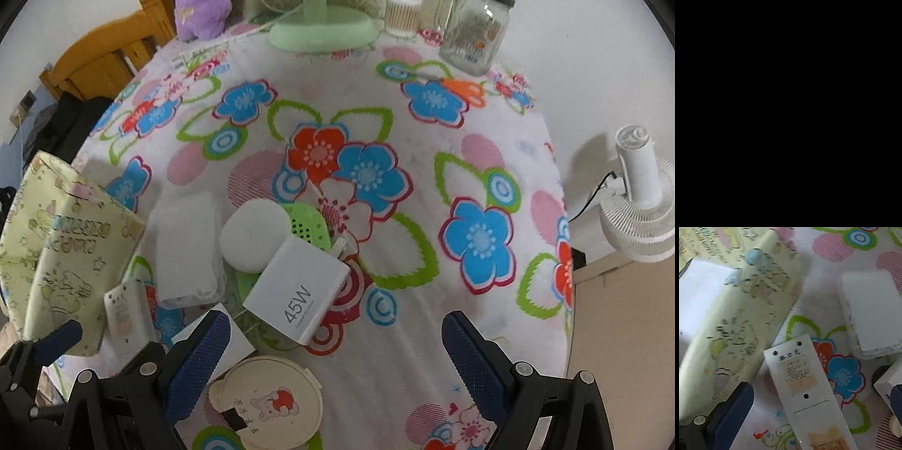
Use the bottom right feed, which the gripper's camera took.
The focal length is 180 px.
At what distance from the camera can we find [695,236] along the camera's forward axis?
159 millimetres

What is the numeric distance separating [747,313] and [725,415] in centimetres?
6.2

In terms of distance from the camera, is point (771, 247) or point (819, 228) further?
point (819, 228)

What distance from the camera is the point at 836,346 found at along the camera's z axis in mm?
167

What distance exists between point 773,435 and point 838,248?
230 mm

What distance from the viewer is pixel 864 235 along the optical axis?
201 millimetres

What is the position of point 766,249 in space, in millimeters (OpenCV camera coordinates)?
(-16, -54, 97)

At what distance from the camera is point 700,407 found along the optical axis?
89 mm

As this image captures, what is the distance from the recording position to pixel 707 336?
8.4 centimetres

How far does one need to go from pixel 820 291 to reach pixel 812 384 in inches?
3.97

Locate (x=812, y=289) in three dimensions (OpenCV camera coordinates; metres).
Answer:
(0.023, -0.054, 0.188)

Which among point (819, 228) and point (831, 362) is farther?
point (819, 228)

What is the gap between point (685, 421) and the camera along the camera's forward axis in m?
0.078

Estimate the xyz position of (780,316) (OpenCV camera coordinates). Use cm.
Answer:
(-1.0, -2.0, 16.3)

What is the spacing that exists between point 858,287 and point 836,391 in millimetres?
99

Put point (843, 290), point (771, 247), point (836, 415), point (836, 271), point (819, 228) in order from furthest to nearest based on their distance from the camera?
point (819, 228), point (836, 271), point (843, 290), point (836, 415), point (771, 247)

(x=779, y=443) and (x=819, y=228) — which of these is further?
(x=819, y=228)

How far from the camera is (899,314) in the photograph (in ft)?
0.444

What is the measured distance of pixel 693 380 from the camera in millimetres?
81

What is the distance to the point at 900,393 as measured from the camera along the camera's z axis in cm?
8.6

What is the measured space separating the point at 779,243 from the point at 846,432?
153 millimetres

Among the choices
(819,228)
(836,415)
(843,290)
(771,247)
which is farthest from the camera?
(819,228)

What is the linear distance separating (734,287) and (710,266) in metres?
0.168
